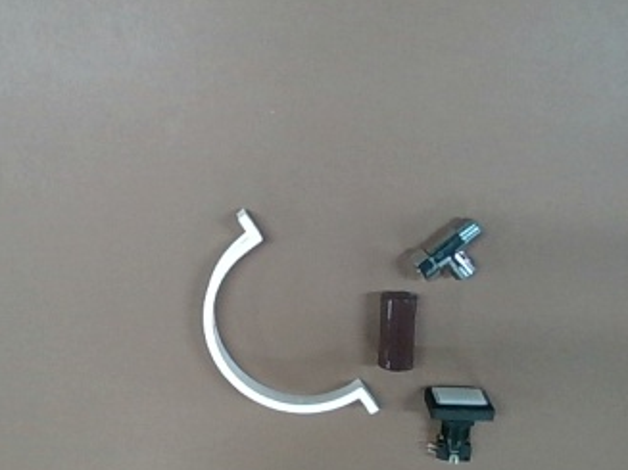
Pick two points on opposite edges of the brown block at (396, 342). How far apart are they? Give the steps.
Physical span ≈ 6.4 cm
Edge pixels: (395, 371), (400, 292)
Apparent span = sqrt((400 - 395)^2 + (371 - 292)^2) = 79 px
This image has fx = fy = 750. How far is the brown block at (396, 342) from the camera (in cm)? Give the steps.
Distance from the camera = focal length * physical span / apparent span = 750 * 6.4 / 79 = 60.8 cm
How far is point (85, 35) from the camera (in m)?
0.60
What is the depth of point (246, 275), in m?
0.62
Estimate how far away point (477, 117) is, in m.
0.59
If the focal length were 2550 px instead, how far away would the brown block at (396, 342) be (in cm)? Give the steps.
Distance from the camera = focal length * physical span / apparent span = 2550 * 6.4 / 79 = 206.6 cm
